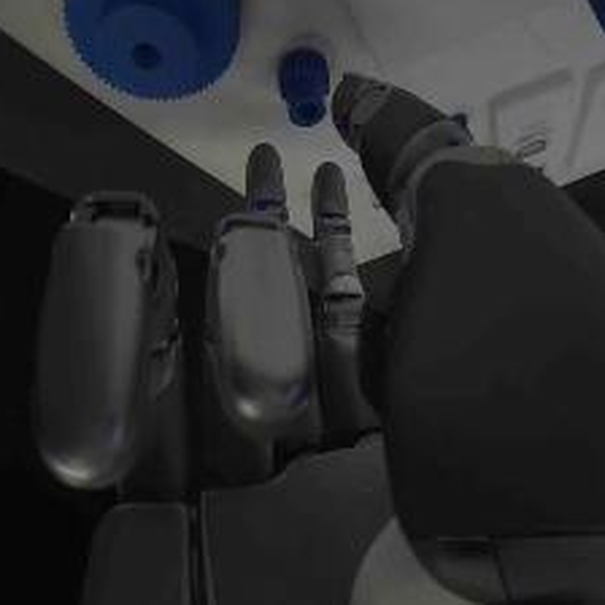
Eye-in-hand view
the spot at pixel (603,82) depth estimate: 14.3 cm
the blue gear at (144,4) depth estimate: 8.9 cm
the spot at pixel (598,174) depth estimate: 26.9 cm
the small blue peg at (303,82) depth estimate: 13.4 cm
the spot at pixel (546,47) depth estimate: 13.3 cm
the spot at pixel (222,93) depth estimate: 15.3 cm
